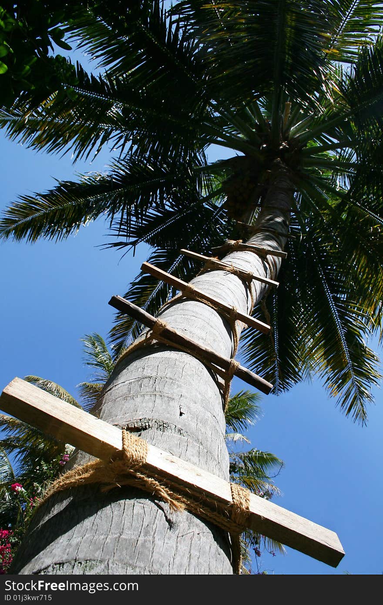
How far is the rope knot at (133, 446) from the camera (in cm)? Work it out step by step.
Endpoints: (132, 433), (132, 466)
Actual size ≈ 9.3 cm
Size in the image = 466 - 433 = 33 px
Focal length ≈ 460 px
Depth = focal length * actual size / size in the image = 460 * 9.3 / 33 = 129.6 cm
